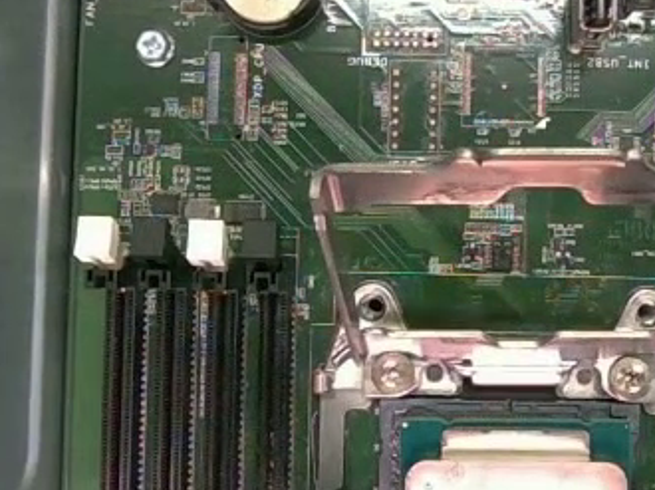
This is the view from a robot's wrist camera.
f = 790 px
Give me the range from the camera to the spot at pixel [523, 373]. 0.152 m
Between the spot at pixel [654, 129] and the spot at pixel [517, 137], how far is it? 0.028 m
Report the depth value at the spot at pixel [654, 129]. 0.153 m
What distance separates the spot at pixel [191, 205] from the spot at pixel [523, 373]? 0.076 m
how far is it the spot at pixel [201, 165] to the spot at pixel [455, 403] 0.071 m
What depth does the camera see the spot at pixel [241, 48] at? 0.167 m
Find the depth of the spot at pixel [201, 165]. 0.168 m
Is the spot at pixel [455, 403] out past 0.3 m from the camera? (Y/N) N
